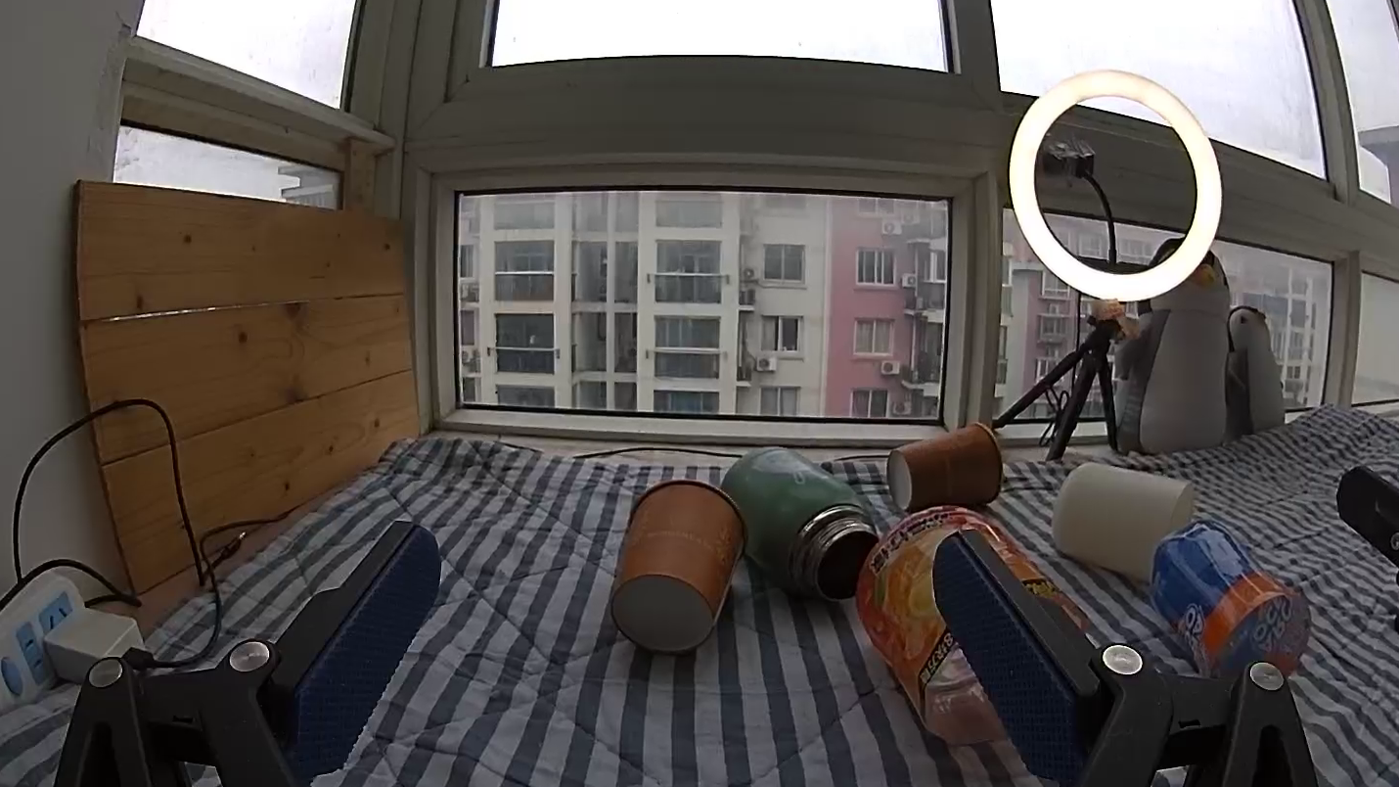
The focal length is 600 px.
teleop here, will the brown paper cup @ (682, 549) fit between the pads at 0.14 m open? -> Yes.
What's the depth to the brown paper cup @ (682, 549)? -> 0.298 m.
